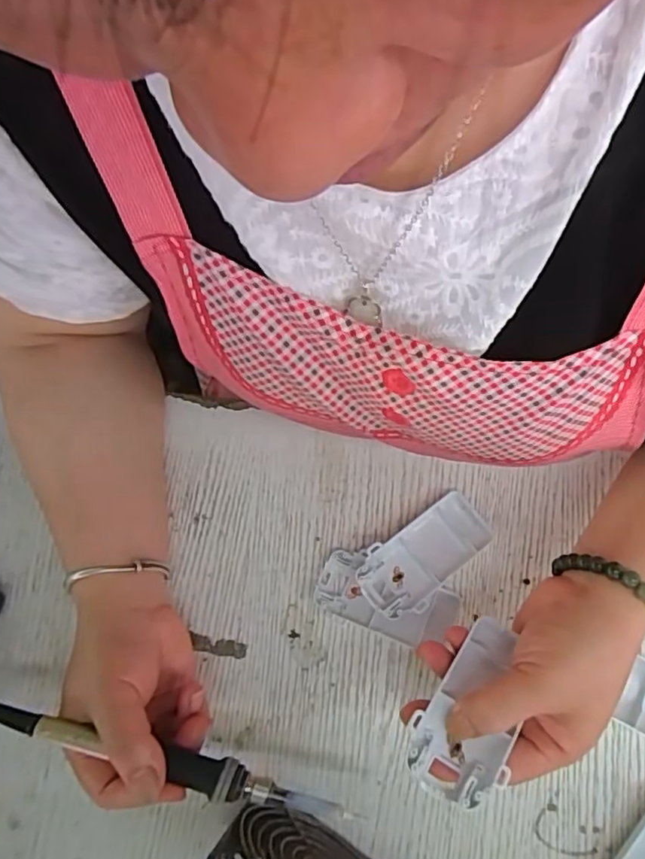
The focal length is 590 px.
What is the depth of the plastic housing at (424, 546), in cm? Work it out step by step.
Edge pixels: (366, 599), (479, 514)
Real size ≈ 9.4 cm
Apparent size = √((479 − 366)² + (599 − 514)²) = 141 px
Distance = focal length × real size / apparent size = 590 × 9.4 / 141 = 39.3 cm
